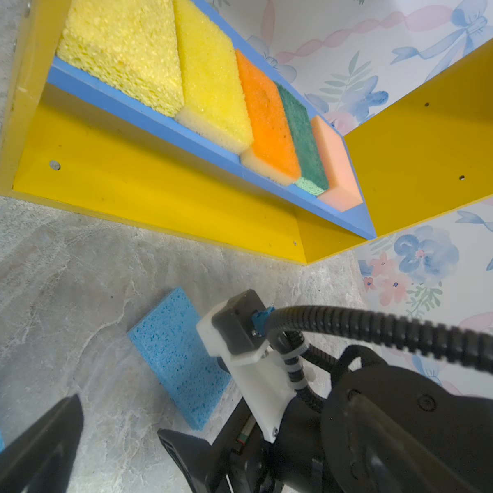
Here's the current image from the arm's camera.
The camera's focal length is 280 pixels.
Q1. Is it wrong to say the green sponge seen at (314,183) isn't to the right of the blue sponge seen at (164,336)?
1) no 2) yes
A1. 2

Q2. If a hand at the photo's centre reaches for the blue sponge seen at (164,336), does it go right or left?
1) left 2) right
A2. 1

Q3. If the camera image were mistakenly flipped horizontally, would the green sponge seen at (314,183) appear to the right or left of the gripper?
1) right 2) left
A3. 2

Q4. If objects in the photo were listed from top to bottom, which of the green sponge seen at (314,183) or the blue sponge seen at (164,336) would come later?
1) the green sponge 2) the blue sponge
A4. 2

